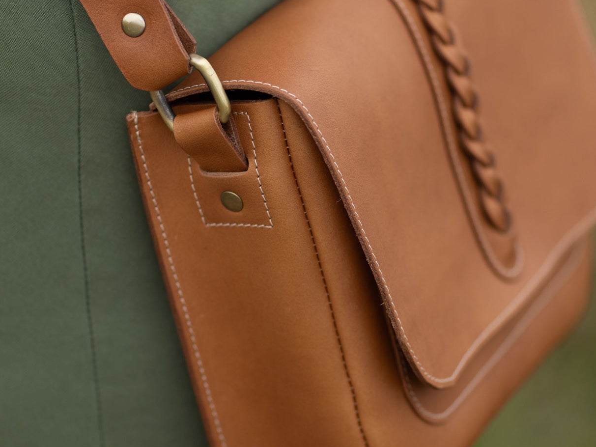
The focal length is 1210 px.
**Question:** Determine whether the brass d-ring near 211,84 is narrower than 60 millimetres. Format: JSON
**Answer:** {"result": true}

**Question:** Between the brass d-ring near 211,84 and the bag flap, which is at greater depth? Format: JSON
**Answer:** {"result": "bag flap"}

